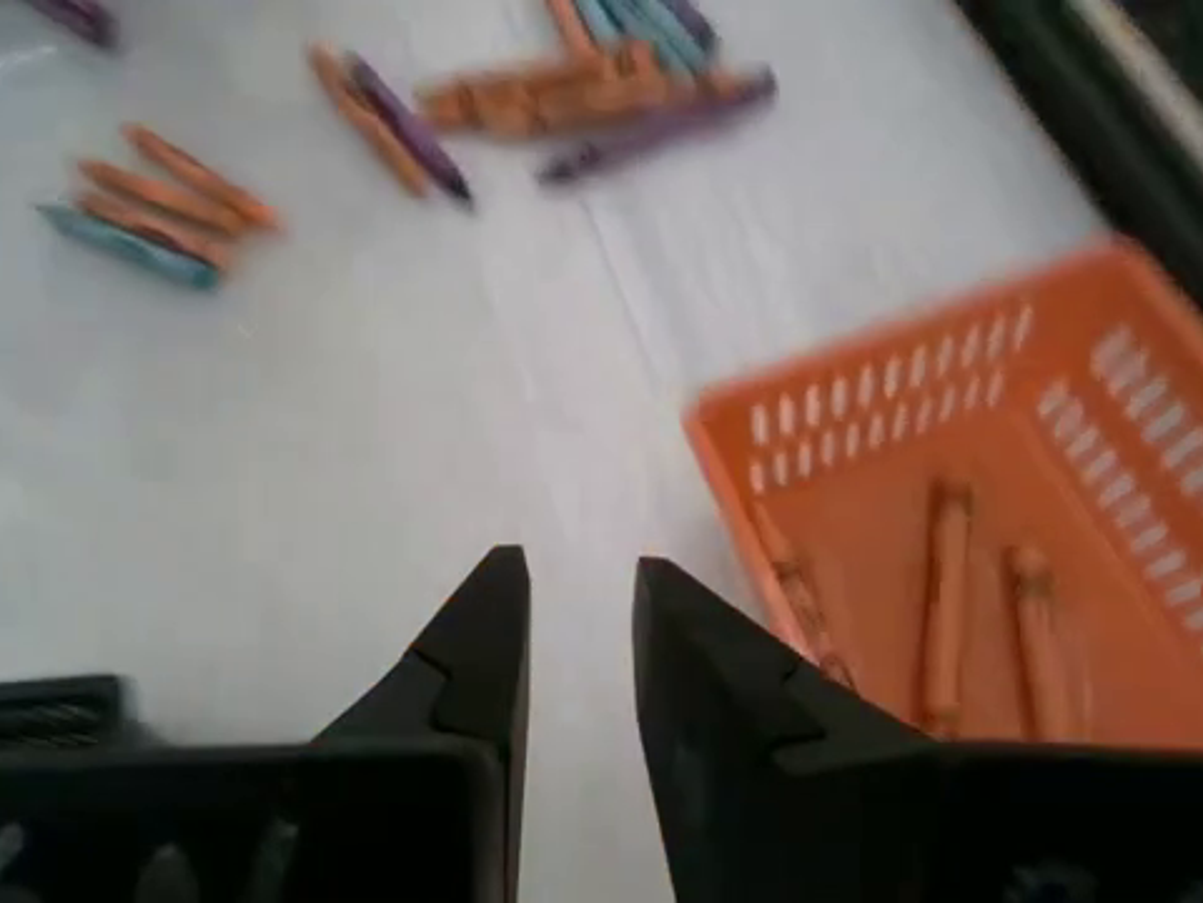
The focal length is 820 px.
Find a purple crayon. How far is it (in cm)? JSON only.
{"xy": [657, 129], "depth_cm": 28.8}
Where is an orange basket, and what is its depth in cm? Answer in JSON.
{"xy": [1063, 392], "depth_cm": 21.5}
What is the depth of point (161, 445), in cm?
28.1
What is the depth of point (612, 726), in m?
0.222
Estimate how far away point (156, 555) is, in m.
0.265
